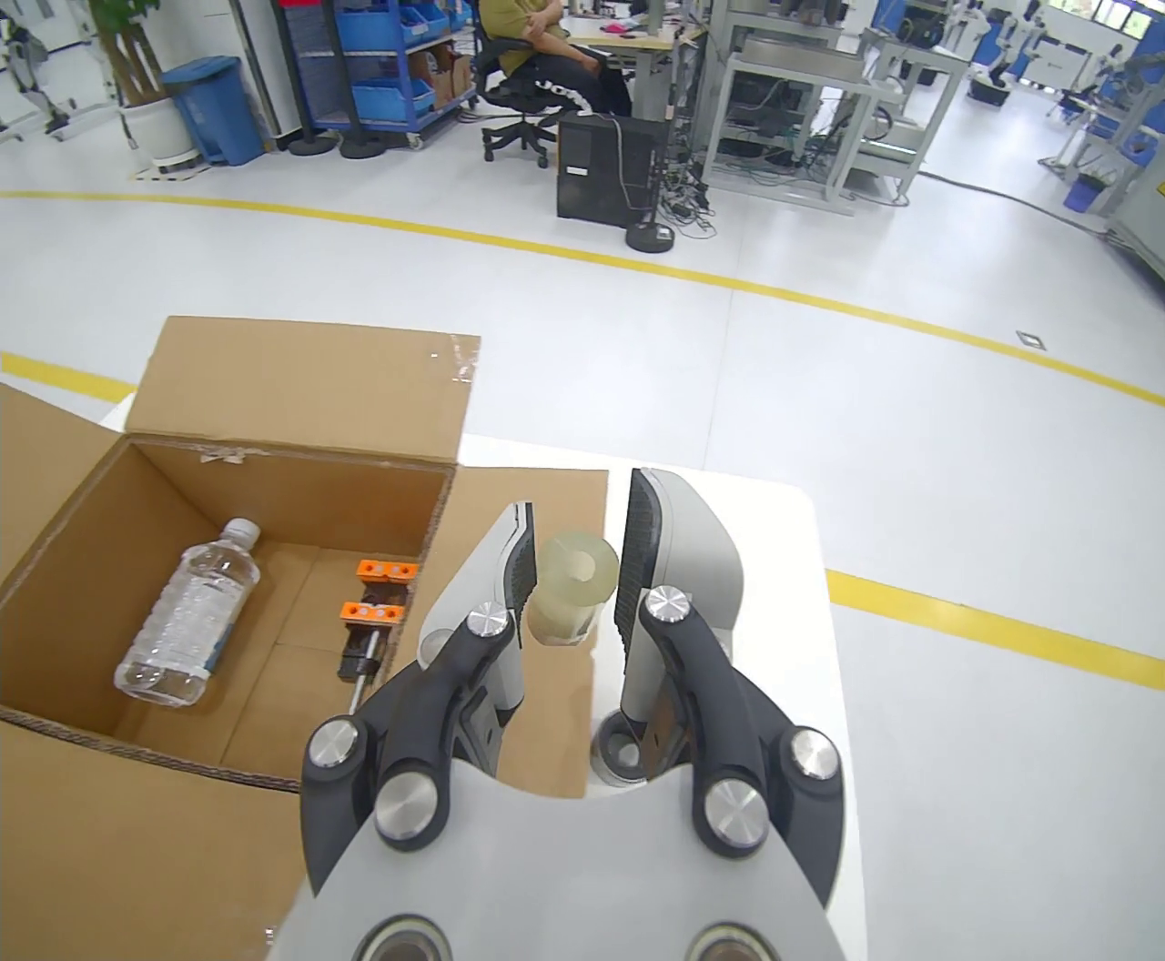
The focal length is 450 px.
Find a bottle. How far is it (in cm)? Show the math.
Location: (167, 665)
Endpoints: (162, 592), (229, 631)
Apparent size = √((229 - 162)² + (631 - 592)²) = 78 px
Actual size ≈ 6.7 cm
Depth = focal length · actual size / apparent size = 450 · 6.7 / 78 = 38.7 cm
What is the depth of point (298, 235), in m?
2.113
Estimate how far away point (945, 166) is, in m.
3.397
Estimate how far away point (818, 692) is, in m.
0.412
